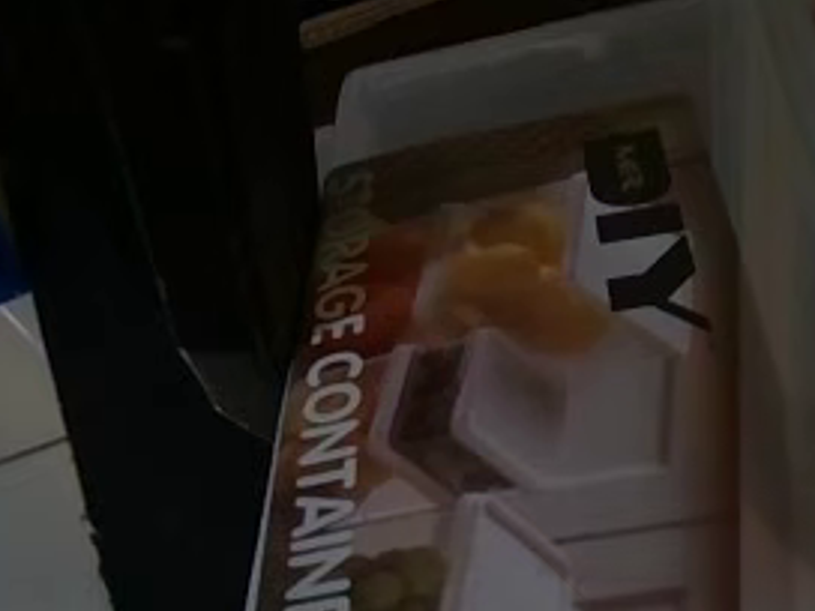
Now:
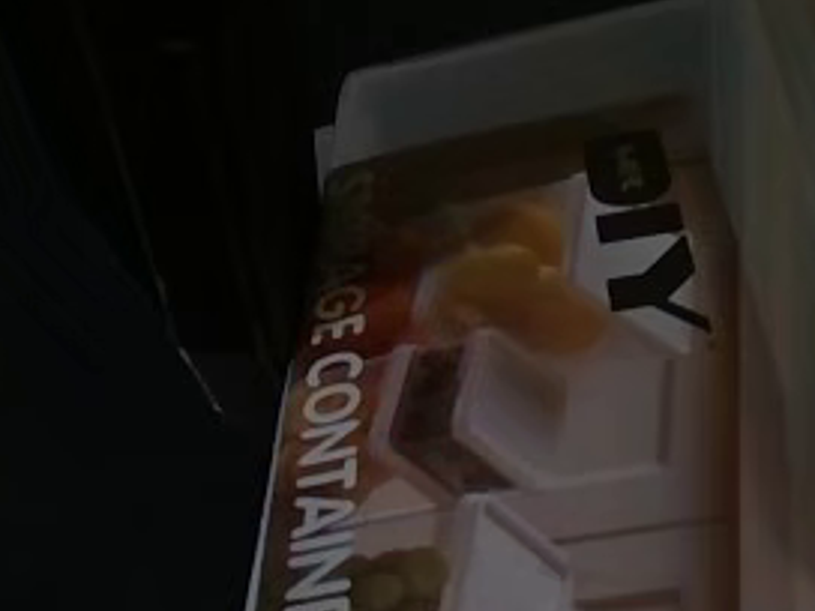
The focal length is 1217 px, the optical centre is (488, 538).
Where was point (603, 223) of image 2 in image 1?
moved
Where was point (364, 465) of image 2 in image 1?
moved
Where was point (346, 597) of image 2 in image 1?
moved
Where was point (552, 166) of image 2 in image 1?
moved
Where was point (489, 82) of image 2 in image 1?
moved
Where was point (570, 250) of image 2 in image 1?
moved
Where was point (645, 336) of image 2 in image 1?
moved
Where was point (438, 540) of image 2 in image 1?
moved
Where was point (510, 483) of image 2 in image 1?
moved
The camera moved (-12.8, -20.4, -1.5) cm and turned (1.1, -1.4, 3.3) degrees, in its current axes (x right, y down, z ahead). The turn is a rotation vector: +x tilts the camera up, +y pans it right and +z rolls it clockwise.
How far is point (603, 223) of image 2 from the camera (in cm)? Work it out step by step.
Match in image 1: it moved, so can't triangulate
Depth by eye ≈ 11.2 cm
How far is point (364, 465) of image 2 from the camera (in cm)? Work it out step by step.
Match in image 1: it moved, so can't triangulate
Depth by eye ≈ 9.7 cm
